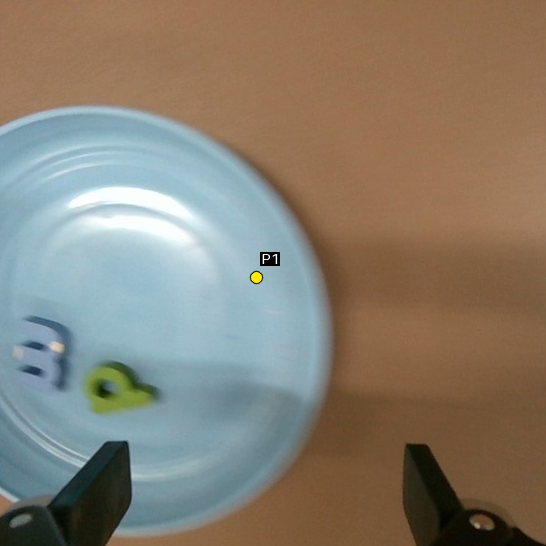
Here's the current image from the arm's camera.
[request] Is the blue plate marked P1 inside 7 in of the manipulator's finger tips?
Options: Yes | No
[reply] Yes
